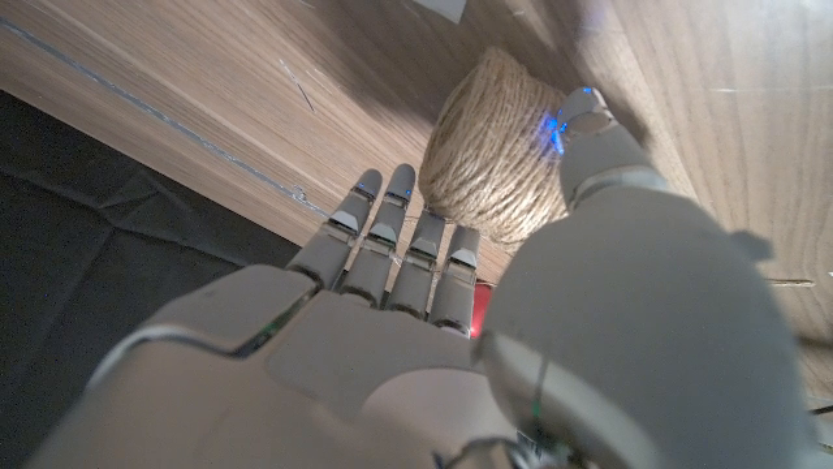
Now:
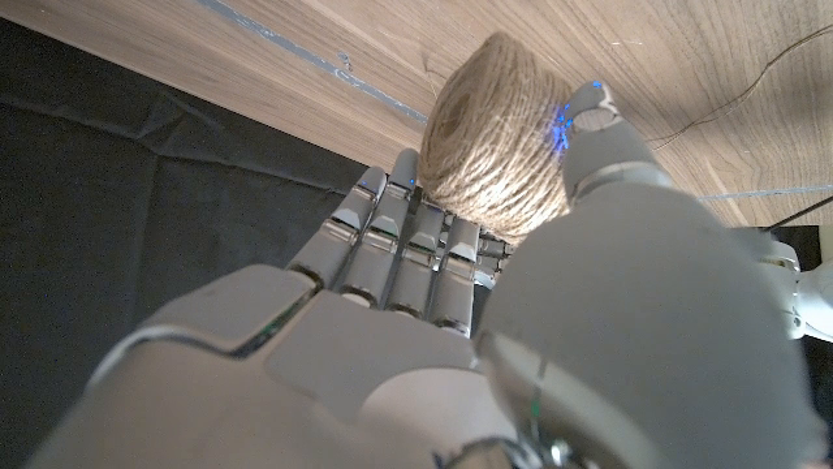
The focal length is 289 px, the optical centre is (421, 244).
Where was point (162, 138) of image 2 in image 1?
[124, 212]
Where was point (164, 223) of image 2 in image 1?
[93, 295]
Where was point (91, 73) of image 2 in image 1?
[76, 146]
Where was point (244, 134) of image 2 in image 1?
[210, 218]
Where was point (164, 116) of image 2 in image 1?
[134, 192]
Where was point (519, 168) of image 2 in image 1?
moved
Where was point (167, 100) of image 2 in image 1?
[142, 179]
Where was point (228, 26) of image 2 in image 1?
[196, 145]
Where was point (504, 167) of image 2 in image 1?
moved
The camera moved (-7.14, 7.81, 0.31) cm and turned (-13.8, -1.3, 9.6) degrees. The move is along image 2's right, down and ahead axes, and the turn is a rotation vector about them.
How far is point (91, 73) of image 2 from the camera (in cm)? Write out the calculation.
Match in image 1: (76, 146)
Lens distortion: small, but non-square pixels can throw off triangulation
Depth by eye ≈ 43.4 cm
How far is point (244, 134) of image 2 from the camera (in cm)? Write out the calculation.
Match in image 1: (210, 218)
Lens distortion: small, but non-square pixels can throw off triangulation
Depth by eye ≈ 53.3 cm
